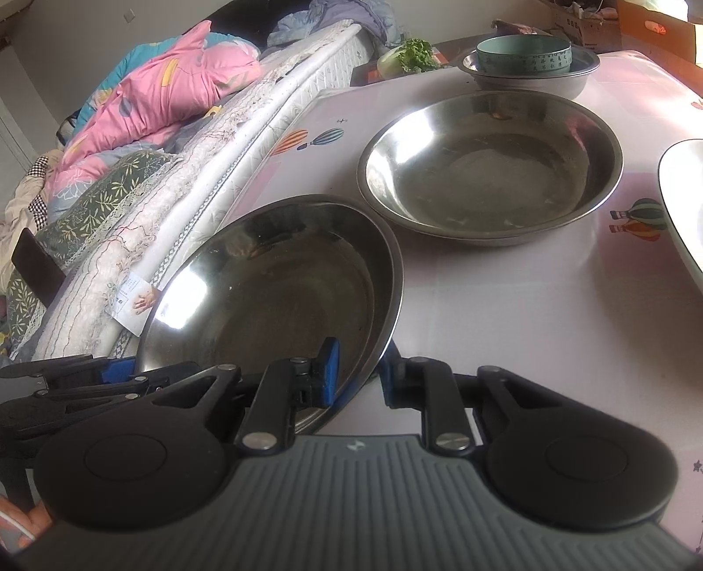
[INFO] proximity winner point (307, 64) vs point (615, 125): Point (615, 125)
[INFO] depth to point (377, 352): 12.4 centimetres
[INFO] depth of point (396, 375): 9.6 centimetres
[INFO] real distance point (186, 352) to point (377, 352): 14.3 centimetres
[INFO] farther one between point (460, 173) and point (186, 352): Point (460, 173)
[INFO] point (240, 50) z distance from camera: 77.7 centimetres
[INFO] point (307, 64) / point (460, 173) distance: 71.9 centimetres
